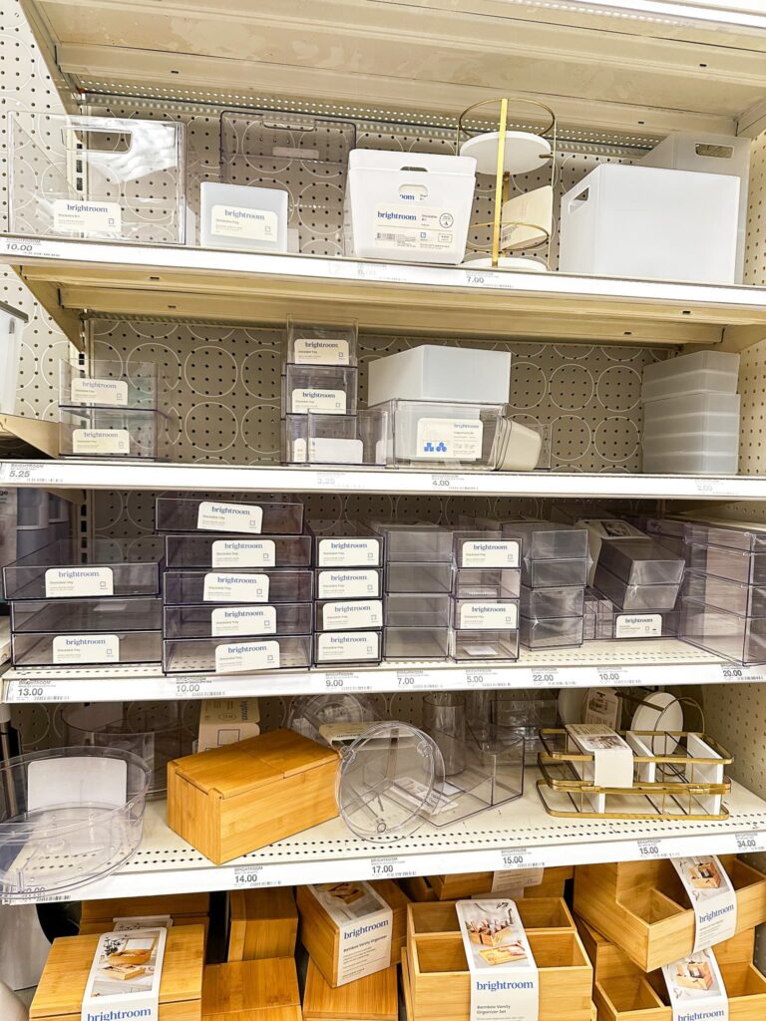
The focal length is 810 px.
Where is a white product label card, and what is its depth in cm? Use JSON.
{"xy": [357, 927], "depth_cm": 119.9}
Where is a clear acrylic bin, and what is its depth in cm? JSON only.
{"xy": [96, 177], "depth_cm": 107.9}
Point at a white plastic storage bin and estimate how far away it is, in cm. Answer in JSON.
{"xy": [650, 224], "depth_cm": 119.7}
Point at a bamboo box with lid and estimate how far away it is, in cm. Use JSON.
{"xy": [251, 794], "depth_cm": 112.3}
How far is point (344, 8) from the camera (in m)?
1.121
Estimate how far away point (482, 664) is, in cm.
117.6
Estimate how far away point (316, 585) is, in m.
1.144
